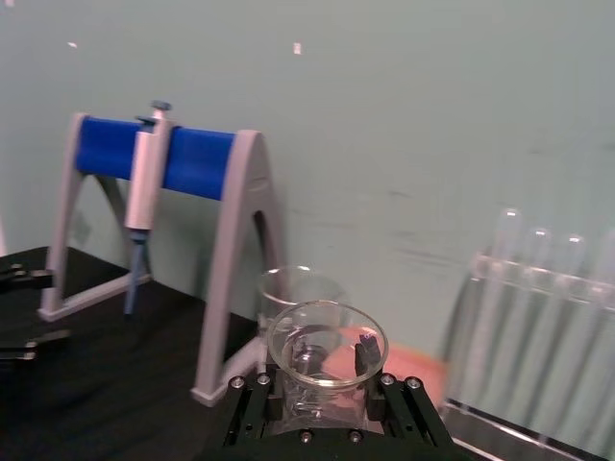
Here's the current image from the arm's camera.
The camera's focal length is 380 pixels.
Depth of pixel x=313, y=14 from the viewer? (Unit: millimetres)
394 mm
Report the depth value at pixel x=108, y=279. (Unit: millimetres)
641 mm
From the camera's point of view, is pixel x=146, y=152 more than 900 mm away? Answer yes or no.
No
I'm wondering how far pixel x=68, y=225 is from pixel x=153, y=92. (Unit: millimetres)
219 mm
